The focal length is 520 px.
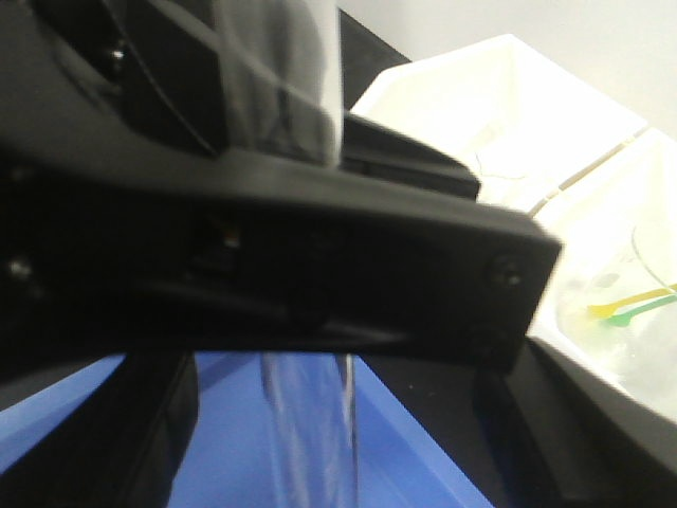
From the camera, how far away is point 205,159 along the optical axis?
0.201 feet

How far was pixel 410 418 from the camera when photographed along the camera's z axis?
1.028ft

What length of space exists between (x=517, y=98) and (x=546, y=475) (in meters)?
0.499

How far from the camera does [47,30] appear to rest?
0.224ft

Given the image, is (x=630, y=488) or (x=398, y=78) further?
(x=398, y=78)

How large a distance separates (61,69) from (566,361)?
8.7cm

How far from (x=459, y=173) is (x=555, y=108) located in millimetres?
448

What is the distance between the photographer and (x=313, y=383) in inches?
4.79

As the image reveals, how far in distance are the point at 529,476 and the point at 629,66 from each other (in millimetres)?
524

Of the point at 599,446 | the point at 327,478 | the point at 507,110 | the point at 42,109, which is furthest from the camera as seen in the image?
the point at 507,110

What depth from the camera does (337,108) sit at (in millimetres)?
98

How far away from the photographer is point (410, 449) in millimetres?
297

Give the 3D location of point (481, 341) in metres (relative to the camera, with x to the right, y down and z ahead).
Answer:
(0.019, 0.013, 0.069)

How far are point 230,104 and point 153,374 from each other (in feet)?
0.171

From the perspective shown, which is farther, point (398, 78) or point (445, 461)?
point (398, 78)

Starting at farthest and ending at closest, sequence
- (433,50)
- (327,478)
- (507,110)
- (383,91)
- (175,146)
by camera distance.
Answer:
1. (433,50)
2. (507,110)
3. (383,91)
4. (327,478)
5. (175,146)

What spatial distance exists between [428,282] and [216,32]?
0.065 m

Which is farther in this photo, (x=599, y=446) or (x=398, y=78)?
(x=398, y=78)

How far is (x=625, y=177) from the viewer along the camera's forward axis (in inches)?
17.82

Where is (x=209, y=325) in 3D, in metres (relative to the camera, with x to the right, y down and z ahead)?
(-0.015, 0.010, 0.062)

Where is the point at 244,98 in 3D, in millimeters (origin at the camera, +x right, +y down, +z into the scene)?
(-17, -25, 94)

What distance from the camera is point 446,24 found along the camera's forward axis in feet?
2.033

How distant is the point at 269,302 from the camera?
0.062 m
